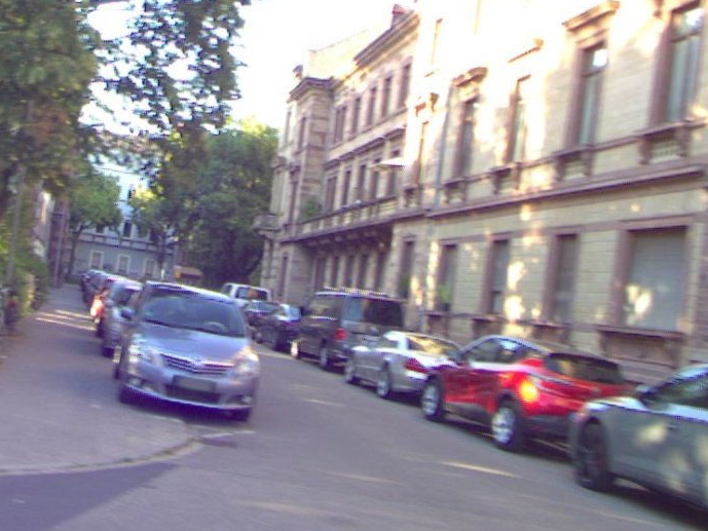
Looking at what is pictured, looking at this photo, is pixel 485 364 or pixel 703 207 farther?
pixel 703 207

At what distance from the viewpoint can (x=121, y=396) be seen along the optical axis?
12886 mm

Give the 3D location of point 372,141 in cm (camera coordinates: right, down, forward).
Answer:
(64, -498, 4356)

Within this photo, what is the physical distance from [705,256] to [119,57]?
41.3 ft

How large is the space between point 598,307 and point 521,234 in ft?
14.1

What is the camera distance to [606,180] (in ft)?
73.5

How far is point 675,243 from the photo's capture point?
20600mm

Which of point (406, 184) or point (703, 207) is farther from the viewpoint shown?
point (406, 184)

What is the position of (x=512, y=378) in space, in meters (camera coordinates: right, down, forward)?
(2.13, 1.53, 15.06)

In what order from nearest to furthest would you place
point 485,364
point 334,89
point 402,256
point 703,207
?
point 485,364
point 703,207
point 402,256
point 334,89

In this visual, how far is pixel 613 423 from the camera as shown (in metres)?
12.2

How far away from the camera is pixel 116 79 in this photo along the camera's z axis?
23.4m

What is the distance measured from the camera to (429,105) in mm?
33798

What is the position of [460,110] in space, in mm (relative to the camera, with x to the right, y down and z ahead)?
(3012, -4444, 31547)

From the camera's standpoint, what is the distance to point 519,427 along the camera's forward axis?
14.6 m

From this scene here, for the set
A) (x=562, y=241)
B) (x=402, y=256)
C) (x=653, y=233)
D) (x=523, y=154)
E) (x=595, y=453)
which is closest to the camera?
(x=595, y=453)

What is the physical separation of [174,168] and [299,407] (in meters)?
8.82

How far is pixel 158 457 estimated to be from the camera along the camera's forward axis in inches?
377

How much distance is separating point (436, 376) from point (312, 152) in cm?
3572

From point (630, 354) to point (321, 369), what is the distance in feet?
24.6

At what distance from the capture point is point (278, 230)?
5643 cm

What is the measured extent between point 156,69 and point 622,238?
438 inches

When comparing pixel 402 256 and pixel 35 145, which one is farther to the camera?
pixel 402 256
